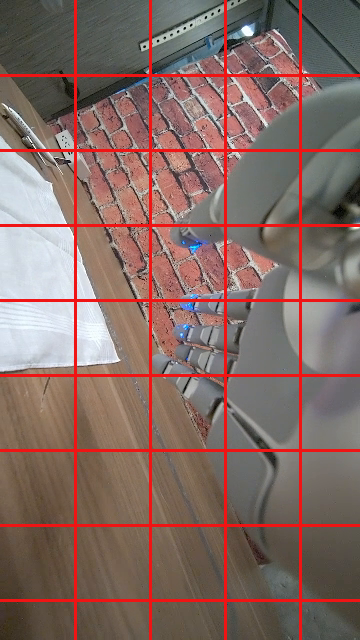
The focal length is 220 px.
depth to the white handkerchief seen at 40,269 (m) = 0.290
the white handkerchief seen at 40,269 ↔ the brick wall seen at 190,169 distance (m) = 0.683
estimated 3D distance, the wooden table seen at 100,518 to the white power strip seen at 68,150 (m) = 0.963
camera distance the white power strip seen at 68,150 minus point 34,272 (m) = 0.470
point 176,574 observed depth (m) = 0.250
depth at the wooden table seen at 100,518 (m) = 0.194
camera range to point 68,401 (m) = 0.225
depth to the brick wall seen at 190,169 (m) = 0.771
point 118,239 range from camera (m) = 0.751
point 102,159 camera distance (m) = 0.827
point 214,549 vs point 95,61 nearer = point 214,549
